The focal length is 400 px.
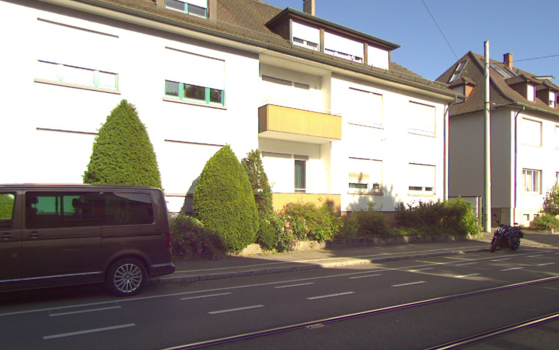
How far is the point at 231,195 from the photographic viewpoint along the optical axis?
468 inches

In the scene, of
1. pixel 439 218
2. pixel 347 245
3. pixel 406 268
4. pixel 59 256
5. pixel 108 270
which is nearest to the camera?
pixel 59 256

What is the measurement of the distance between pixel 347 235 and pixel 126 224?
973cm

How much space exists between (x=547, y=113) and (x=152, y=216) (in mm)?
30278

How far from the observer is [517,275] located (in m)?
8.84

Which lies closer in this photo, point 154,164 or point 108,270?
point 108,270

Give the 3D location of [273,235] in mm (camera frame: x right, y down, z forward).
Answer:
(-198, 1842, 12589)

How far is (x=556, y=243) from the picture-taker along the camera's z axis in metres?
17.5

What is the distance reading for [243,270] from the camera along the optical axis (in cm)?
947

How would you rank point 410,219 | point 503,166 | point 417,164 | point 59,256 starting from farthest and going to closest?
point 503,166 → point 417,164 → point 410,219 → point 59,256

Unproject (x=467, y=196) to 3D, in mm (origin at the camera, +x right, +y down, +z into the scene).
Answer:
(10863, 1234, 23610)

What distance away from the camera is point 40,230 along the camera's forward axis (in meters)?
6.19

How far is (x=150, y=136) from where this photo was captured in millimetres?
12737

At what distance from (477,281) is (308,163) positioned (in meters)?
9.98

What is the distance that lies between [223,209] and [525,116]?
2373 cm

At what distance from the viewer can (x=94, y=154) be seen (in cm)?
1012

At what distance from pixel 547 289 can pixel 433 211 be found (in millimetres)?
10775

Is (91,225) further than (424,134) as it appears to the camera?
No

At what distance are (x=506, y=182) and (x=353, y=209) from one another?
45.8ft

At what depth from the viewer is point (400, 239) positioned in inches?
651

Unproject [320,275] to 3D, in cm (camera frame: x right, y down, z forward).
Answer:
(93, 220, 904)

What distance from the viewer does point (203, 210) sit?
38.4 feet

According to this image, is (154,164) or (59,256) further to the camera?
(154,164)
